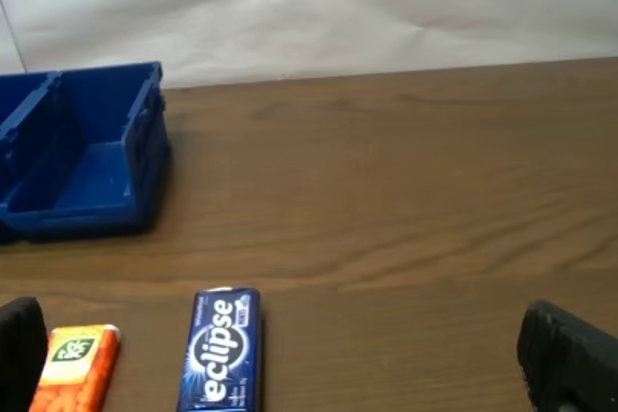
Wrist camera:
tool-frame move to the blue gum pack:
4 cm to the left, 14 cm down, 10 cm forward
the blue tray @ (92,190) left/right of gripper:
left
